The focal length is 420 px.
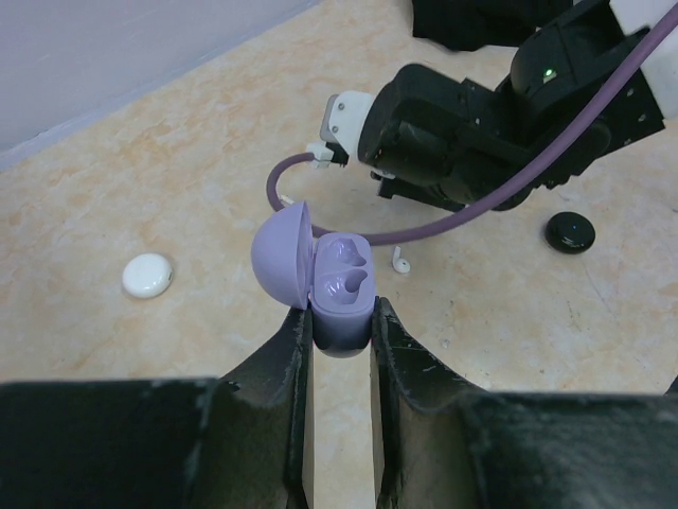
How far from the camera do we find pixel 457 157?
26.2 centimetres

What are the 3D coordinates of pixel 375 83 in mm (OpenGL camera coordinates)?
(45, 246, -591)

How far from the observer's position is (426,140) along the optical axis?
25.8cm

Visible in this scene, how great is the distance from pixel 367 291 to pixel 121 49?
59.4 cm

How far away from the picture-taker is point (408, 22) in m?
0.667

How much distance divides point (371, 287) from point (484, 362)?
29.3 cm

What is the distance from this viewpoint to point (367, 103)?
0.289m

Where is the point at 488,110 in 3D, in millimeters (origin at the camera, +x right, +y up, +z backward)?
(91, 91, -260)

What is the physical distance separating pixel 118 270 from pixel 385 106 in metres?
0.347

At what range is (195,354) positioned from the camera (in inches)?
15.55

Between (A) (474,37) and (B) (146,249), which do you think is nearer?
(B) (146,249)

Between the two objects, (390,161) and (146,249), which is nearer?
(390,161)

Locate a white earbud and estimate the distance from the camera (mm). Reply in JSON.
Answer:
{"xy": [400, 260], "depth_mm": 432}

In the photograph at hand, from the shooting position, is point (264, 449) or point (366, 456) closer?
point (264, 449)

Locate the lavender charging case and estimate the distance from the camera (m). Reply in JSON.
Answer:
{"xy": [341, 286], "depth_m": 0.134}

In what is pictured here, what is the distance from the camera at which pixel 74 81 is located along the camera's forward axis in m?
0.537

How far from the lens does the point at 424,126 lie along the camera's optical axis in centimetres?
25.2

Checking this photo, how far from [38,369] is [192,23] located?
49.2 cm

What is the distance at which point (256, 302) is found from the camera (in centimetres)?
42.1
